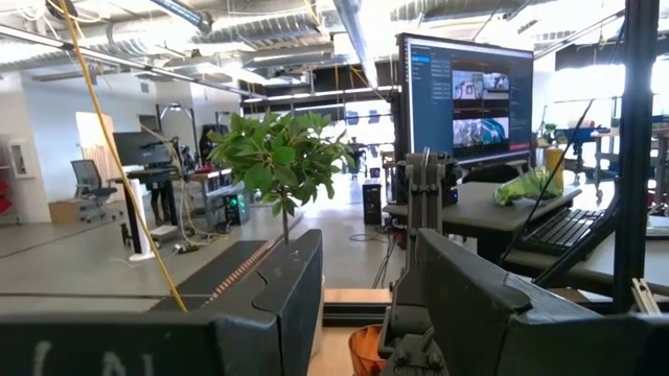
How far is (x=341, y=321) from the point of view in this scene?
73.1 cm

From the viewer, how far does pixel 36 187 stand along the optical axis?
209.00 inches

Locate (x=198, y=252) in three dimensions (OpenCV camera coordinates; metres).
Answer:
(-1.616, 0.705, 3.915)

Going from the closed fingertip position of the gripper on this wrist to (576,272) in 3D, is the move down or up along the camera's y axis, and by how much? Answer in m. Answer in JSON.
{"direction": "down", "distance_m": 0.165}

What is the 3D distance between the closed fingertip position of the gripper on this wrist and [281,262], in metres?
0.037

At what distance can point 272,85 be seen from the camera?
221.48 inches

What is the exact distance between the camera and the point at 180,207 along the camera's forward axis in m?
4.702

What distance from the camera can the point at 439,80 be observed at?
1.075 meters

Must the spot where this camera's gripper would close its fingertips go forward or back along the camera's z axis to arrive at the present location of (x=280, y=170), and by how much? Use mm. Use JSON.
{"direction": "forward", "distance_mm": 427}

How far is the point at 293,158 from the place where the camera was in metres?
0.542

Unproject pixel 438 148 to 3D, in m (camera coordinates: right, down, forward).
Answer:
(0.330, -0.139, 1.104)

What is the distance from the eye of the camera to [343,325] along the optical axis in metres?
0.731

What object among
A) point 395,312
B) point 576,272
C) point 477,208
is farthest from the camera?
point 477,208

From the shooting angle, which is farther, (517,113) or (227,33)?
(227,33)

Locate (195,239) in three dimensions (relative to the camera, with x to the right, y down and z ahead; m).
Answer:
(-1.845, 0.629, 4.404)

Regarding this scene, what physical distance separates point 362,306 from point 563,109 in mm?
5265

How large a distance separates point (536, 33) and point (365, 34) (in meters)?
2.482

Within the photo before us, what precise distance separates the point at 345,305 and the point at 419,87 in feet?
2.210

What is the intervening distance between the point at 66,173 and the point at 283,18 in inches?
176.62

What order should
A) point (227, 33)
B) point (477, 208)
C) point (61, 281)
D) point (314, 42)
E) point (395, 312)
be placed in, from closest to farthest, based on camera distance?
point (395, 312)
point (477, 208)
point (61, 281)
point (227, 33)
point (314, 42)

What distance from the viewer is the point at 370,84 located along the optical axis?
5.293 meters

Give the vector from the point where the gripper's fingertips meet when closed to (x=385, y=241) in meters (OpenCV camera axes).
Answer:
(0.544, 0.564, 3.820)

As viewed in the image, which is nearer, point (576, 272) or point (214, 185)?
point (576, 272)

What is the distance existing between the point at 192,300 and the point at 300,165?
263.0 cm

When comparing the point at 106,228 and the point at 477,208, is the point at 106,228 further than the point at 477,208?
Yes

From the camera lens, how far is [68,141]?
18.206 ft

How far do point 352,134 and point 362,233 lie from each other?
6.045ft
